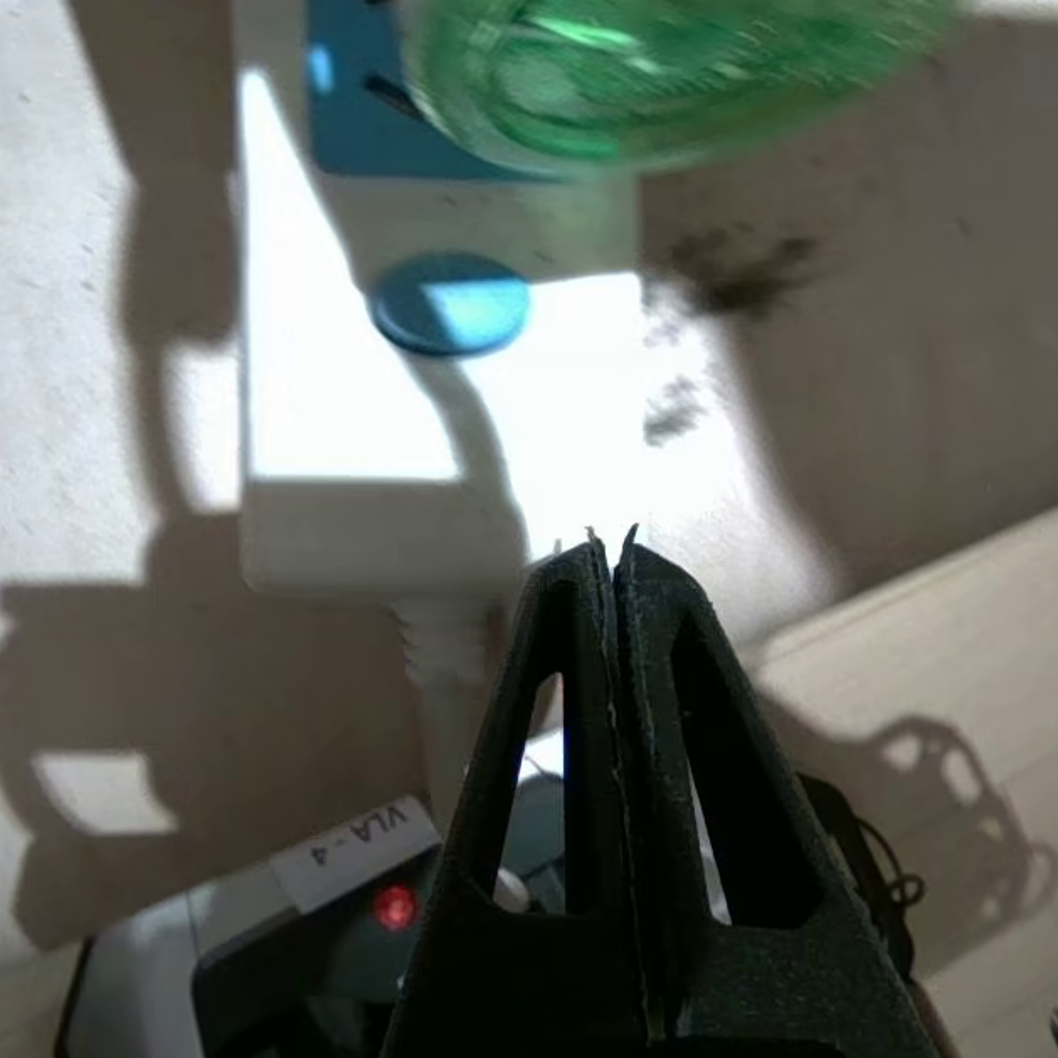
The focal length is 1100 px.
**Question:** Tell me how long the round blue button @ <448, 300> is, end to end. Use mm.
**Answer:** 20

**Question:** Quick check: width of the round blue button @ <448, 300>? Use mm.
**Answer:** 14

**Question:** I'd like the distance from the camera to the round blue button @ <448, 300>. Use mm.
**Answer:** 141

